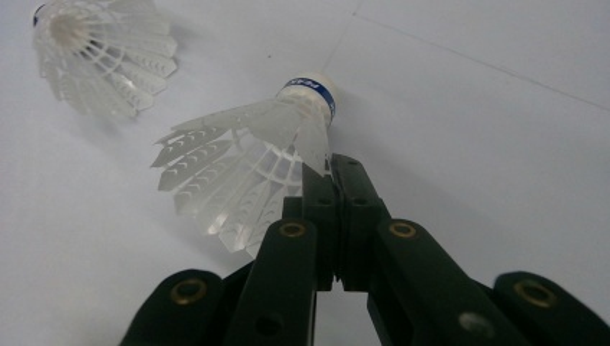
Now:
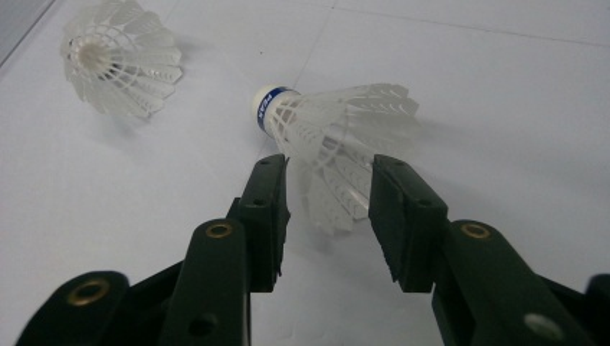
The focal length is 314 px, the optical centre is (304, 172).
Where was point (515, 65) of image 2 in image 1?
[535, 118]
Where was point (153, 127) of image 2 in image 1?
[141, 127]
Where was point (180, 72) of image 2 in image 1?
[174, 66]
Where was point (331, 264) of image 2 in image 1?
[331, 307]
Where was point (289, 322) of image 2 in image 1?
out of view
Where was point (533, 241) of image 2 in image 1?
hidden
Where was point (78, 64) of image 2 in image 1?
[50, 43]
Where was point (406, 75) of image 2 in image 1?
[425, 111]
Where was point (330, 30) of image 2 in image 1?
[348, 42]
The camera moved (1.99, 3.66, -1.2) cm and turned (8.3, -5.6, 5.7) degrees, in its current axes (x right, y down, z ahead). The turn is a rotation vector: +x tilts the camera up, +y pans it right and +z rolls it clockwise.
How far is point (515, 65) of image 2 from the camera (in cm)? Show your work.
In image 1: (535, 118)
Lens distortion: small
Corrected for the turn = (535, 118) rotated by (-8.3, 5.6, -5.7) degrees = (576, 136)
Parallax in y = 136 - 65 = 71 px
Pixels from centre = 136 - 172 = -36 px
Depth = (focal length · move down - pixels from centre · move ahead) / parallax = (314 · 3.66 - (-36) · (-1.2)) / 71 = (1149.24 - 43.2) / 71 = 1106.04 / 71 = 15.6 cm
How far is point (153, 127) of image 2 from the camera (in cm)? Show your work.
In image 1: (141, 127)
Lens distortion: small
Corrected for the turn = (141, 127) rotated by (-8.3, 5.6, -5.7) degrees = (178, 188)
Parallax in y = 188 - 127 = 61 px
Pixels from centre = 188 - 172 = 16 px
Depth = (focal length · move down - pixels from centre · move ahead) / parallax = (314 · 3.66 - 16 · (-1.2)) / 61 = (1149.24 - (-19.2)) / 61 = 1168.44 / 61 = 19.2 cm
